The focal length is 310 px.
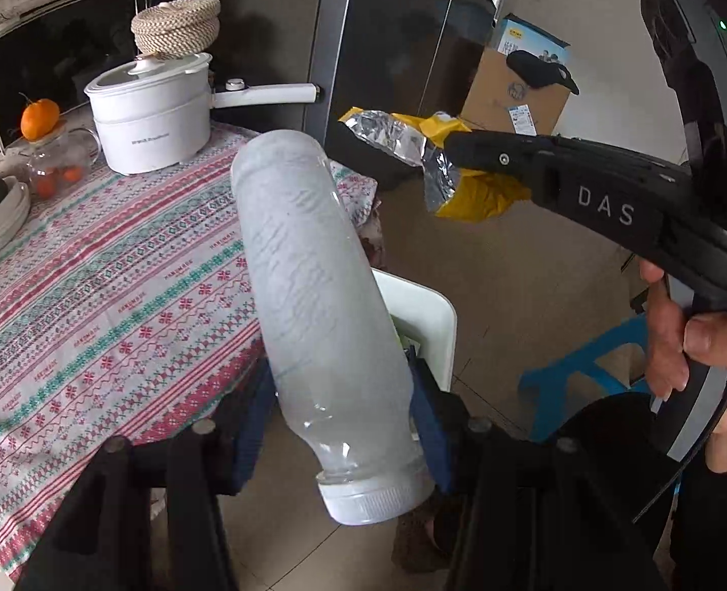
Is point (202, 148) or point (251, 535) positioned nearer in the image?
point (251, 535)

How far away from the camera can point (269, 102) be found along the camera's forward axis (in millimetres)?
484

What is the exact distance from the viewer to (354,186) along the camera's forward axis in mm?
461

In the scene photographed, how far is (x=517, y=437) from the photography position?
62.0 cm

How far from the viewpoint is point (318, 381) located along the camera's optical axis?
98 millimetres

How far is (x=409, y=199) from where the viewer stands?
105.8 centimetres

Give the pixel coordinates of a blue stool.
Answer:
[582, 370]

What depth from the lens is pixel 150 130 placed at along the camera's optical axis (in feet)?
1.144

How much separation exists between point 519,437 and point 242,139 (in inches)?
34.91

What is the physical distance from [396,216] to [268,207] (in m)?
0.899

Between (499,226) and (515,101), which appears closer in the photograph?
(515,101)

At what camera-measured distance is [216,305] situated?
0.312 metres

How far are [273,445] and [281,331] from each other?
49.9 centimetres

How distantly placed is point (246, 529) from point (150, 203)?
22.37 inches

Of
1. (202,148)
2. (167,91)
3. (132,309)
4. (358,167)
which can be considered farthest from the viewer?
(358,167)

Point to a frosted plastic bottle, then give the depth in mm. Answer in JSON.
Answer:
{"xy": [313, 283], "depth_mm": 109}

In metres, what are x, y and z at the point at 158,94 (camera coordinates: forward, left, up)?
(0.311, 0.295, 0.296)

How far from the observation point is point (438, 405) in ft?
0.298

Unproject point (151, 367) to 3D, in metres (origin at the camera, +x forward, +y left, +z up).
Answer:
(0.250, 0.207, -0.073)
